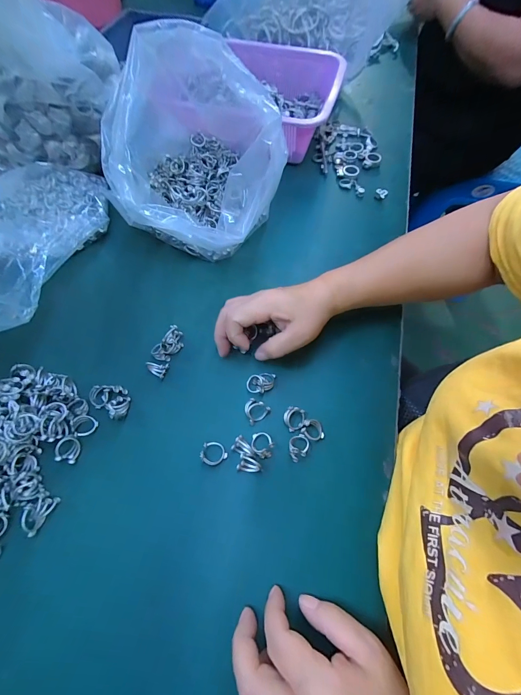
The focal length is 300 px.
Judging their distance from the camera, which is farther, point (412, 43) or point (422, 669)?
point (412, 43)

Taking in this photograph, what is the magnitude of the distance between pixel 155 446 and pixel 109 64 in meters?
0.486

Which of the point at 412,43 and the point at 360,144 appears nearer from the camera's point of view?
the point at 360,144

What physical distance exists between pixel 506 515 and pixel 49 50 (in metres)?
0.572

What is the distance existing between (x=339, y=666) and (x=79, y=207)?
0.545 meters

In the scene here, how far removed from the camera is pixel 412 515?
0.201m

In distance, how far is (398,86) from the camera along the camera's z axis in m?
0.600

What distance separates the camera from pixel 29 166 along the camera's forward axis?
416mm

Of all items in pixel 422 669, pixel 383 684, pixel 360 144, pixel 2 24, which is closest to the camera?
pixel 422 669

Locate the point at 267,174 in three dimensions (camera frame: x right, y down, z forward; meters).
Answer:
(0.009, -0.204, 0.360)

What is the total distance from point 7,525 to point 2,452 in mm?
62

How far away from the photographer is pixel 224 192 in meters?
0.419

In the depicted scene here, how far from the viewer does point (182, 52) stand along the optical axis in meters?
0.312

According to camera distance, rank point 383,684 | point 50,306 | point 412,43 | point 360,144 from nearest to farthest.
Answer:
point 383,684 < point 50,306 < point 360,144 < point 412,43

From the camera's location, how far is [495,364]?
198 mm

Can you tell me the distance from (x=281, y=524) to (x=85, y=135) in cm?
54.7

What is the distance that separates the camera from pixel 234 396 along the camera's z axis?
0.337 m

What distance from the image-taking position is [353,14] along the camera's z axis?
0.630 meters

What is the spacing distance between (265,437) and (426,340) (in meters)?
0.956

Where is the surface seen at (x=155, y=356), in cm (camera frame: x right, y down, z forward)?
(-11.8, 1.0, 34.3)

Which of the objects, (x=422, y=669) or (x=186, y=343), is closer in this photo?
(x=422, y=669)

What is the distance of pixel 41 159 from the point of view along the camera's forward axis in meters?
0.416

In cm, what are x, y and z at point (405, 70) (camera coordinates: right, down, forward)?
(29.6, -56.4, 62.1)
